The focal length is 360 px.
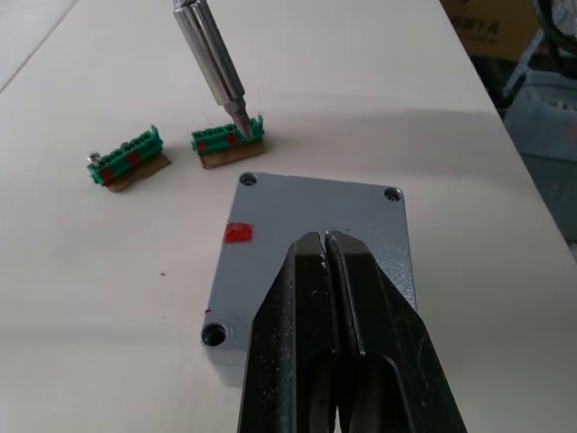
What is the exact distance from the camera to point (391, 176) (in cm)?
23.7

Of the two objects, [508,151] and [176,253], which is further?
[508,151]

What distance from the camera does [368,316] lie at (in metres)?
0.063

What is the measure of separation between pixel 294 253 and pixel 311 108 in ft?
0.709

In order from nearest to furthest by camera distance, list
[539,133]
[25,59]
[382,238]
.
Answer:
[382,238], [25,59], [539,133]

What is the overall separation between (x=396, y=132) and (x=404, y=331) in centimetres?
22.6

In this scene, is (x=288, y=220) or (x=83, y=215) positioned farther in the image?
(x=83, y=215)

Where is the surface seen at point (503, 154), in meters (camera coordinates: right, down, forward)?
(0.156, -0.045, 0.257)

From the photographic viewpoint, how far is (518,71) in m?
1.251

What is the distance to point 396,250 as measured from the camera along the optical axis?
13.6cm

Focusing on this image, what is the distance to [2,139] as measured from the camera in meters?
0.239

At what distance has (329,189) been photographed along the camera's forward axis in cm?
15.4

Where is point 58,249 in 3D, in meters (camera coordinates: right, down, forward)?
(-0.127, 0.018, 0.193)

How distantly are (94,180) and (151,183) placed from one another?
32 millimetres

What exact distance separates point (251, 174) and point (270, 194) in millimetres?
14

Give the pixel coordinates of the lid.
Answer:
[311, 225]

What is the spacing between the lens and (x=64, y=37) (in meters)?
0.318

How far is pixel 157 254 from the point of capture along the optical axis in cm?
19.5
